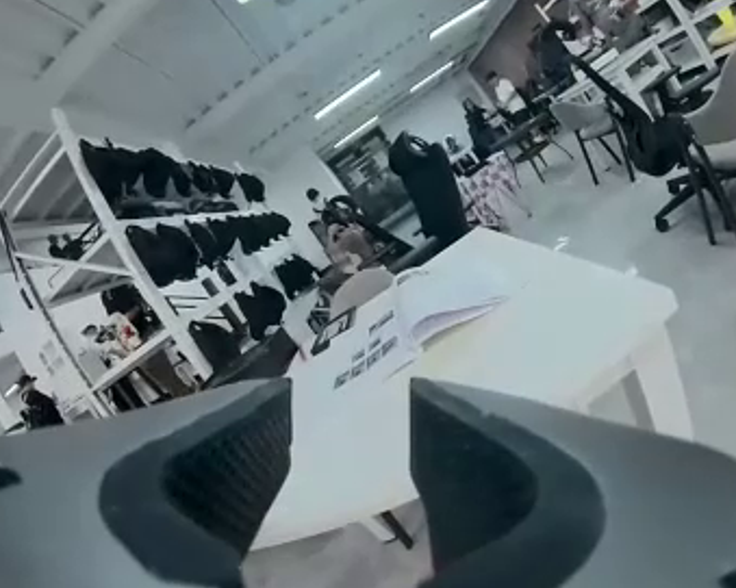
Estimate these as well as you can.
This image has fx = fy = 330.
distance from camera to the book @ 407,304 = 0.512 metres
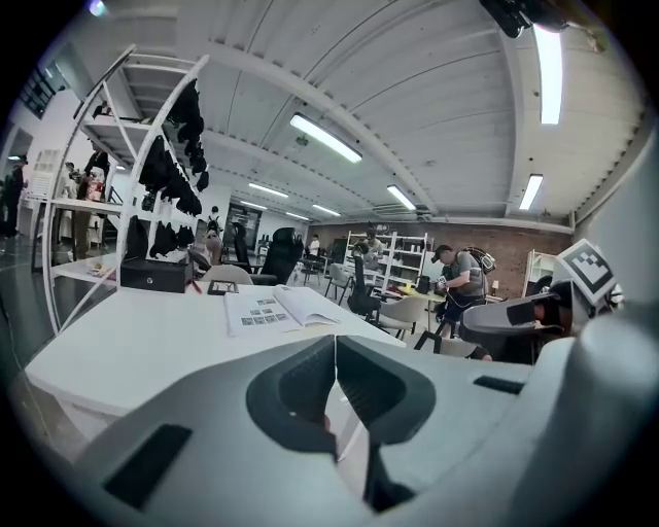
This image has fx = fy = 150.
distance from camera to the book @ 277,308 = 0.455 metres
